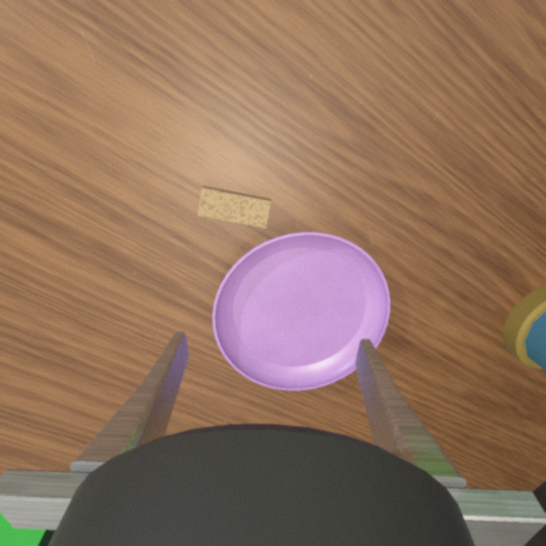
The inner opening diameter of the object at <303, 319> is 15.0 centimeters.
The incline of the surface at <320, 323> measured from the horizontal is 0 degrees.
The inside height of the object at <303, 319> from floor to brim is 1.4 centimeters.
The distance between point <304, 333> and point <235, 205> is 13.6 centimeters.
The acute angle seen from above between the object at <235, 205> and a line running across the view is 12 degrees.
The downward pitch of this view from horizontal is 67 degrees.
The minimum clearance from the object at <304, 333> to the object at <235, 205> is 0.9 centimeters.
